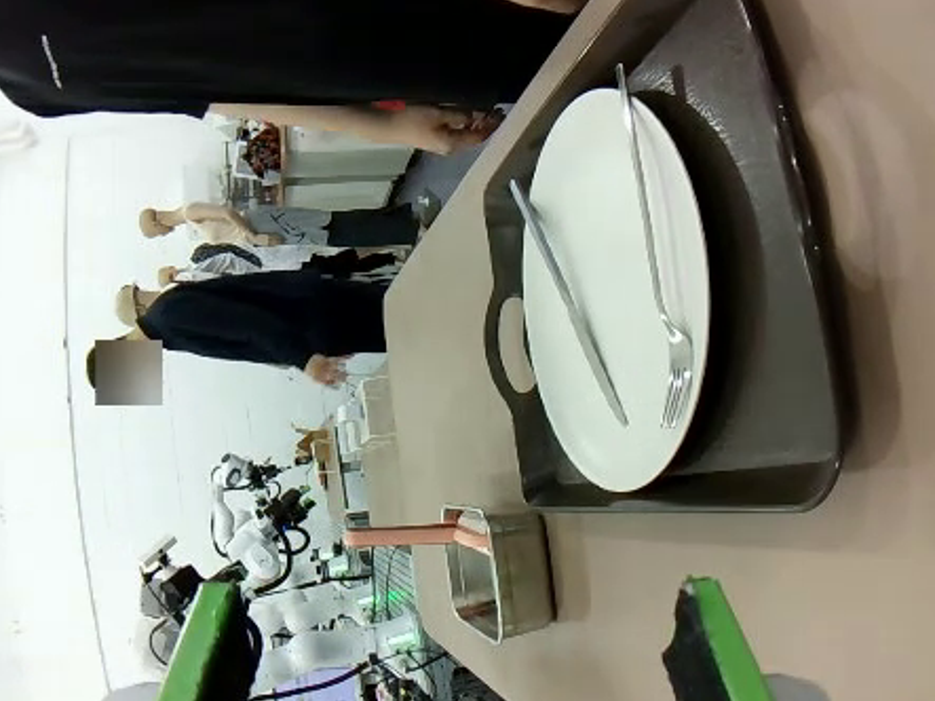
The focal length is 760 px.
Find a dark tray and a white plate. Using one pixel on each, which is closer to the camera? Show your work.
Dark tray: pixel (760, 448), depth ≈ 37.5 cm
White plate: pixel (583, 193), depth ≈ 51.2 cm
Compare the depths: 37.5 < 51.2
Closer to the camera: dark tray
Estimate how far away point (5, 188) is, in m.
3.938
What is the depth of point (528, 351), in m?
0.656
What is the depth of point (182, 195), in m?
4.327
